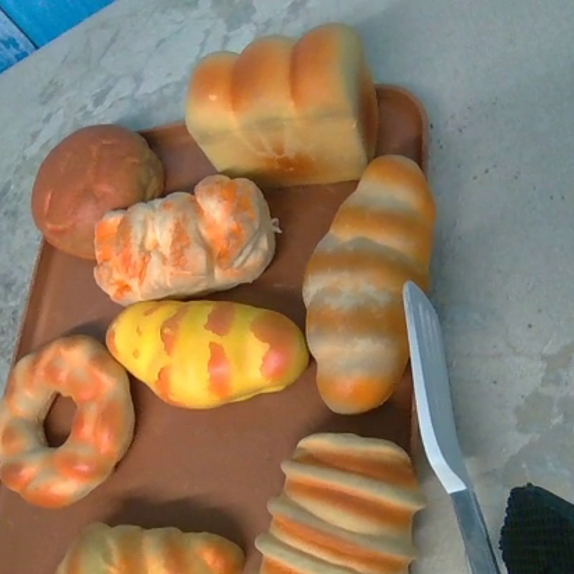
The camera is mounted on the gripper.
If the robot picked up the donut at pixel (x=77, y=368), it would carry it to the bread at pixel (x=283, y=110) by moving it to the right in the frame.
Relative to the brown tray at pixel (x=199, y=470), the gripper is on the right.
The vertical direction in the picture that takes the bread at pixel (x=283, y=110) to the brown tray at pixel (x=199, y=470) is down.
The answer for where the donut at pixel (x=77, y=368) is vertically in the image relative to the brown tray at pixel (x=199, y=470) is up.
